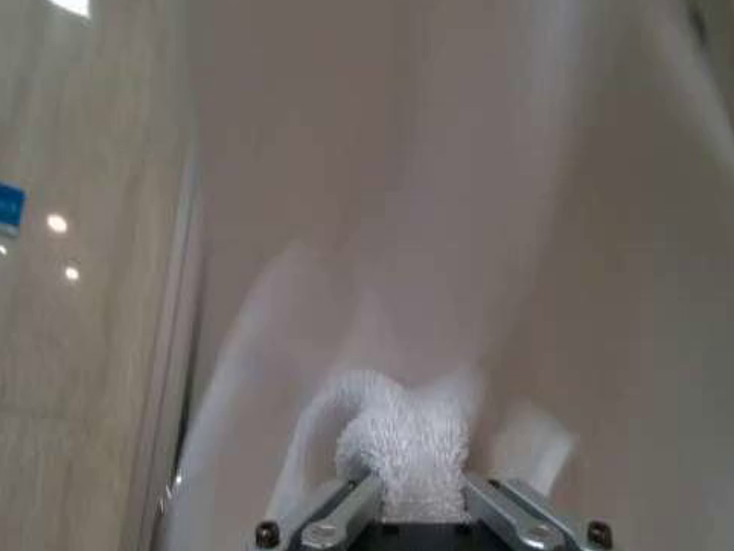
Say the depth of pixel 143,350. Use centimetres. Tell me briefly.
88.9 cm.
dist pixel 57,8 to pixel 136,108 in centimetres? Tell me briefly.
About 17.7 cm.
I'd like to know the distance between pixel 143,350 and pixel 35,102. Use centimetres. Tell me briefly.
36.1 cm or so.
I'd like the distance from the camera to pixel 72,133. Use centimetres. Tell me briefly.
Depth: 88.6 cm.
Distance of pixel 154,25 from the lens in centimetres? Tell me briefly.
About 97.6 cm.
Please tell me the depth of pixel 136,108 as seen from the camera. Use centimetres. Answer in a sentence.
That's 93.6 cm.
